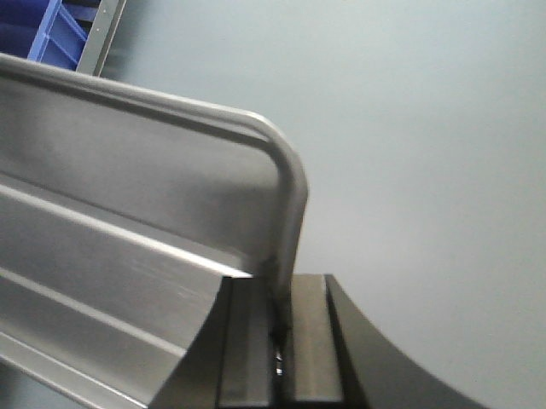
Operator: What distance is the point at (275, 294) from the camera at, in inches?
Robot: Approx. 4.4 in
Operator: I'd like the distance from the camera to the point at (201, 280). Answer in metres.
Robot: Approx. 0.161 m
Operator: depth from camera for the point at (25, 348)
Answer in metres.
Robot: Approx. 0.184 m
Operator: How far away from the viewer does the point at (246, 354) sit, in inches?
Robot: Approx. 3.3 in
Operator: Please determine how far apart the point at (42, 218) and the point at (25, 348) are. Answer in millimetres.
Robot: Approx. 57 mm
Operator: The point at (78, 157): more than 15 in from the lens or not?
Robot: No
